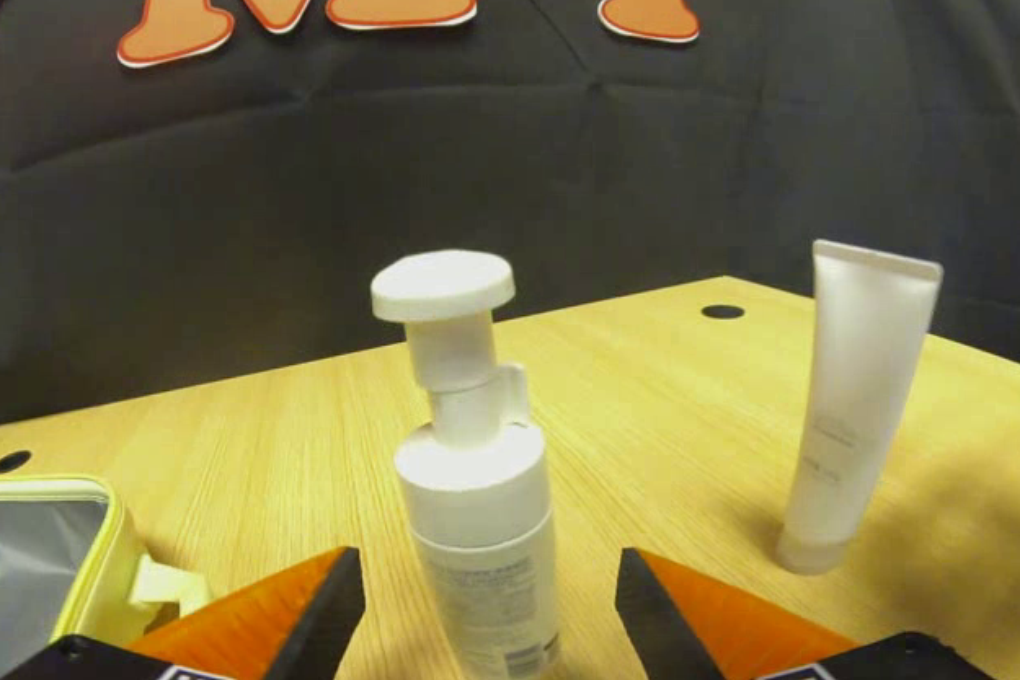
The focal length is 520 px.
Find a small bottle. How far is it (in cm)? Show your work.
Location: (469, 462)
Opposite edges: (400, 480), (544, 460)
Span in the image = sqrt((544 - 400)^2 + (480 - 460)^2) = 145 px
True span: about 3.7 cm
Depth = focal length * true span / span in the image = 520 * 3.7 / 145 = 13.3 cm
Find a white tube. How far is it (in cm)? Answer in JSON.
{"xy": [875, 291], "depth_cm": 15.5}
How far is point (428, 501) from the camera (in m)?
0.13
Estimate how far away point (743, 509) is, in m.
0.27
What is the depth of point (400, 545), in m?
0.29
